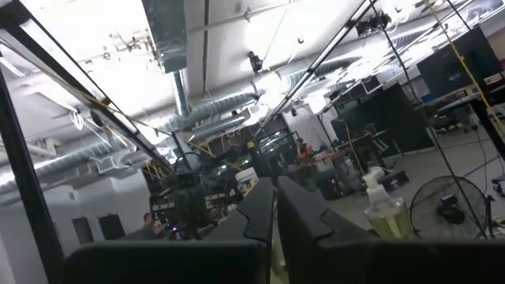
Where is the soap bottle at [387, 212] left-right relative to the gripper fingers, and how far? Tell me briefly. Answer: Estimate: 19.5 cm right.
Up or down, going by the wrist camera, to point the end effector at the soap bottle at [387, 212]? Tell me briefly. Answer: Camera frame says down.
